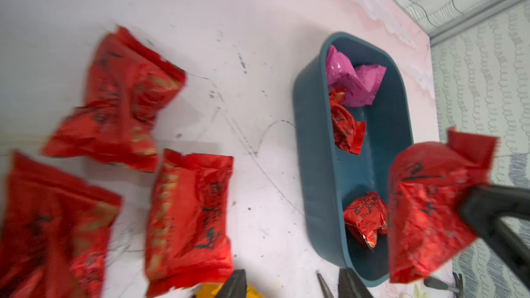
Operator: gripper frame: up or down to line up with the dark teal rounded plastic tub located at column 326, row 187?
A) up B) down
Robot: B
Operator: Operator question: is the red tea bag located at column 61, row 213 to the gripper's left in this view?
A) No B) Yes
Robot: B
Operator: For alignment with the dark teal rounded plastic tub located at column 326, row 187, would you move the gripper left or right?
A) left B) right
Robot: B
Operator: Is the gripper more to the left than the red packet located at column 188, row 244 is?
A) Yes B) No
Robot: B
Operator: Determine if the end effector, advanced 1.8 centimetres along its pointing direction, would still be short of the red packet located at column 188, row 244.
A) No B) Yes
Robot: B
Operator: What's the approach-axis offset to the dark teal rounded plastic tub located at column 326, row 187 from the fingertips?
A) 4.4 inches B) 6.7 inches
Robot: A
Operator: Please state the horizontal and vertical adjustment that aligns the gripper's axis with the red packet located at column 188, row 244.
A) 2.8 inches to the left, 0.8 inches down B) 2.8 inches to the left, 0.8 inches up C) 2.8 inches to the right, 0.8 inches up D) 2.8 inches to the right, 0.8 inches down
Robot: A
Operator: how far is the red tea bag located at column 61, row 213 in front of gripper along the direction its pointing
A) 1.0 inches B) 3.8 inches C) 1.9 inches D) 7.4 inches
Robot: A
